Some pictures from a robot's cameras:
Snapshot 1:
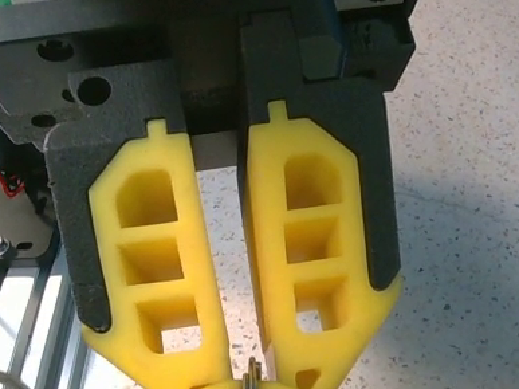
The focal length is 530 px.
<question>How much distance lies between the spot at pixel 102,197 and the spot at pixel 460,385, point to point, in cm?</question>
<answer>approximately 24.7 centimetres</answer>
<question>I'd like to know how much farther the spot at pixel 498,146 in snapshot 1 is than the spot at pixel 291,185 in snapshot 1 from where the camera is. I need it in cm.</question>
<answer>approximately 28.4 centimetres</answer>
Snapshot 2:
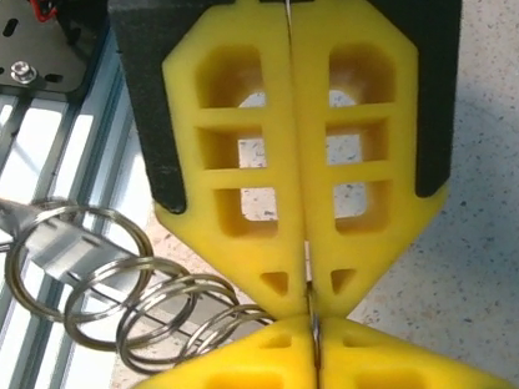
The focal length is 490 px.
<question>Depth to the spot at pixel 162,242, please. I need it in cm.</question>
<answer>approximately 28.1 centimetres</answer>
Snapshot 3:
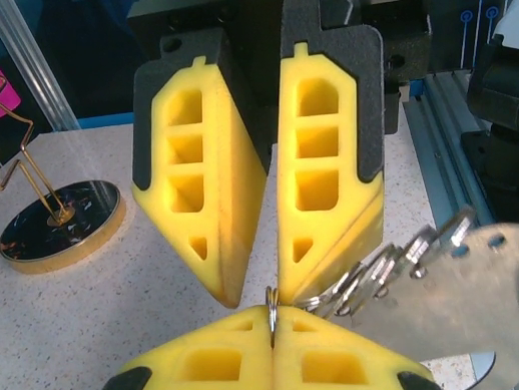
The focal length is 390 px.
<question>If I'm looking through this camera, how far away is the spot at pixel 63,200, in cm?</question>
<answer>approximately 53.6 centimetres</answer>
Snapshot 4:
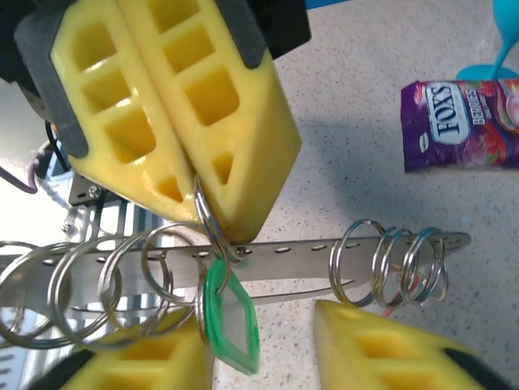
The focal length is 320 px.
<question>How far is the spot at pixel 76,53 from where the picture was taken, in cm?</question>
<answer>approximately 7.3 centimetres</answer>
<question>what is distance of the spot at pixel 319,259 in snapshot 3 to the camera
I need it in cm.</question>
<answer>approximately 9.1 centimetres</answer>
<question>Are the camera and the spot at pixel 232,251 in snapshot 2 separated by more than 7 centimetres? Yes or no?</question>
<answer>yes</answer>
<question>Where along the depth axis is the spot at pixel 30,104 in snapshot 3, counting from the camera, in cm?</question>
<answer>approximately 78.3 centimetres</answer>
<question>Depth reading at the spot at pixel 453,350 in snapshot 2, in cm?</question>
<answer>approximately 26.4 centimetres</answer>
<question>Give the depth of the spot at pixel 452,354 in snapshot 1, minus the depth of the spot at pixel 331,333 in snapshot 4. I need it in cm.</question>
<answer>21.0 centimetres</answer>
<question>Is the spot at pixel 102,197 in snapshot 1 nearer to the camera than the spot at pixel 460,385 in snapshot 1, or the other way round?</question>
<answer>the spot at pixel 102,197 in snapshot 1</answer>
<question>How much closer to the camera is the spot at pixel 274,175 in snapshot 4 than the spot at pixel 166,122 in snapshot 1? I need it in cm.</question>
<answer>2.3 centimetres</answer>
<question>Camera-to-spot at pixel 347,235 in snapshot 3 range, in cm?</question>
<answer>approximately 9.1 centimetres</answer>
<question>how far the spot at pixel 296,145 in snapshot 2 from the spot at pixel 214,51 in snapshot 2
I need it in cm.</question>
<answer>approximately 2.0 centimetres</answer>
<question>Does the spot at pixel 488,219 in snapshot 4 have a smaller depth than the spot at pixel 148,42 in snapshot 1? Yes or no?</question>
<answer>no</answer>
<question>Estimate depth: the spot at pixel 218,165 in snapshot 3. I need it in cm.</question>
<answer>approximately 10.2 centimetres</answer>
